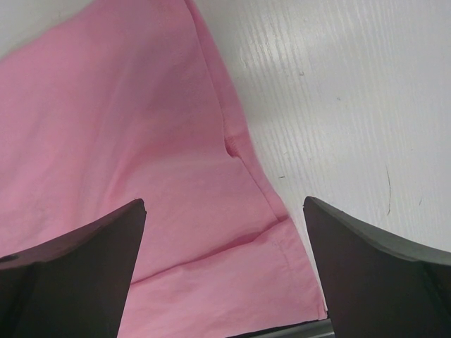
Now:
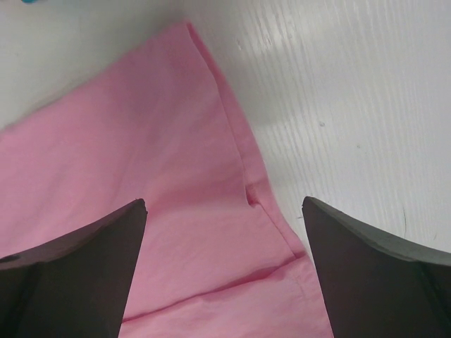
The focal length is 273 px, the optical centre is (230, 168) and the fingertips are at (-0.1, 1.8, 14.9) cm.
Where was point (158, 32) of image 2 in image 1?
out of view
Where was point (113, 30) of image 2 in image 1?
out of view
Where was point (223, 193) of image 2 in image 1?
[203, 146]
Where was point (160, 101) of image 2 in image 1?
[138, 43]
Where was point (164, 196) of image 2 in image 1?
[142, 149]
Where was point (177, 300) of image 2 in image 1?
[158, 270]
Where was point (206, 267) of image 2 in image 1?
[186, 231]
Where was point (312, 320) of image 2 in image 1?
[297, 294]
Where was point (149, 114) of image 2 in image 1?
[127, 57]
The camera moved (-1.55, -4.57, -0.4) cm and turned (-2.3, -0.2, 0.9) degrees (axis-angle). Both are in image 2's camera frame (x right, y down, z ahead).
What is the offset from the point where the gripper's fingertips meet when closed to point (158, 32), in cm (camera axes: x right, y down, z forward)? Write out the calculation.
Match in image 1: out of view, so can't triangulate
Estimated depth ~ 16.9 cm
Right of the camera ~ -4.6 cm
Down from the camera ~ -8.5 cm
From the fingertips = (right, down, depth) - fingertips = (-4.6, -8.5, 16.9) - (-0.1, 1.8, 14.9) = (-4.5, -10.3, 2.0) cm
Would the fingertips close on that exact spot? no
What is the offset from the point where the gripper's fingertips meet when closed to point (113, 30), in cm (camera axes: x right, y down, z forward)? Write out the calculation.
Match in image 1: out of view, so can't triangulate
Estimated depth ~ 17.0 cm
Right of the camera ~ -7.4 cm
Down from the camera ~ -8.7 cm
From the fingertips = (right, down, depth) - fingertips = (-7.4, -8.7, 17.0) - (-0.1, 1.8, 14.9) = (-7.3, -10.5, 2.1) cm
Would the fingertips close on that exact spot? no
